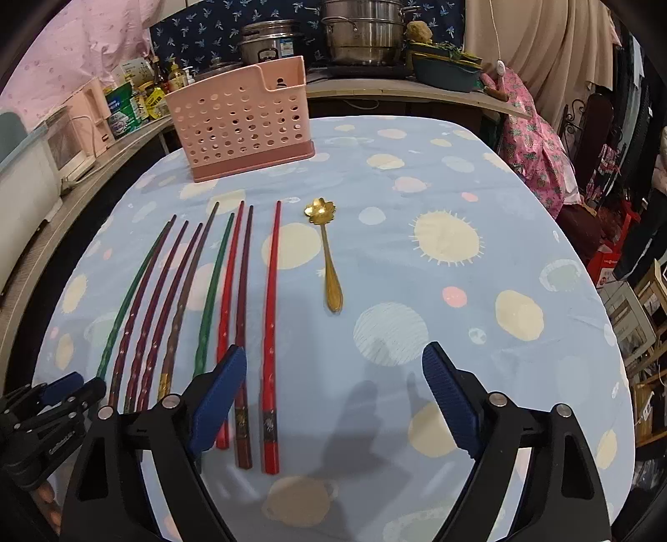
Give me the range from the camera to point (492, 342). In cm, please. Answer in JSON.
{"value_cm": 15.1}
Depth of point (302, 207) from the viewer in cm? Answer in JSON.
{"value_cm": 25.1}
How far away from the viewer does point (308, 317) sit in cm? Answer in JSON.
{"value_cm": 17.7}
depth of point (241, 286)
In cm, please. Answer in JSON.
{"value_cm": 19.3}
